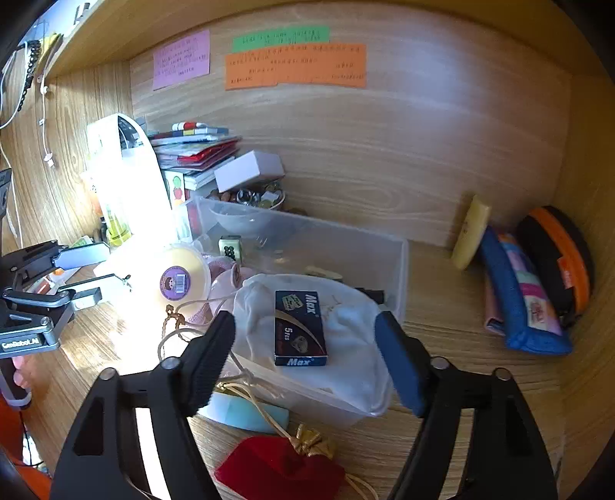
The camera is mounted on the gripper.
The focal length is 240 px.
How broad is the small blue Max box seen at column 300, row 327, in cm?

Somewhere near 2.6 cm.

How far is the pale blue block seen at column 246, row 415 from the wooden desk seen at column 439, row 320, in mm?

About 208 mm, straight-line.

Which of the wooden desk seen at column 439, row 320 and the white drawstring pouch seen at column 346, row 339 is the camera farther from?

I think the wooden desk.

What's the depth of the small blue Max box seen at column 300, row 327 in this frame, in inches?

Somewhere near 4.9 in.

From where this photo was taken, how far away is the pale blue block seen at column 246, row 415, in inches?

About 5.5 in from the camera.

